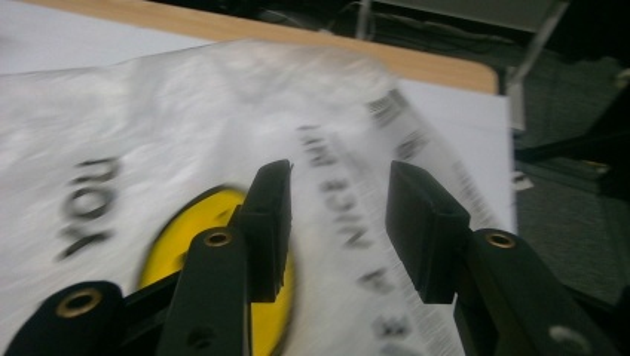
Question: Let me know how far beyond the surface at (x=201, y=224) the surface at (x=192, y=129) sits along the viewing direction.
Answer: 47 mm

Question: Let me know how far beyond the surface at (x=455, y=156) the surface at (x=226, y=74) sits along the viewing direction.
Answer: 45 mm

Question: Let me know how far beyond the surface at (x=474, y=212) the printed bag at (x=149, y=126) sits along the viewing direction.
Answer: 35 mm

